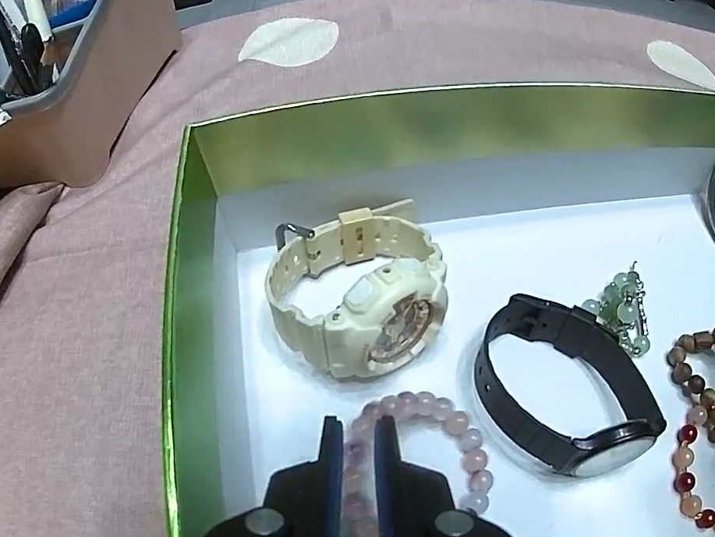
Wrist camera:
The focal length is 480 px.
- If the cream watch located at <391, 311> tows the black watch located at <530, 318> behind it, which way is the pair heading in the image, left or right? Answer in JSON.
- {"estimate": "left"}
- If x were measured rightward from the left edge, which of the black watch located at <530, 318> and the image centre would have the higher x, the centre or the object? Answer in JSON.
- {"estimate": "the object"}
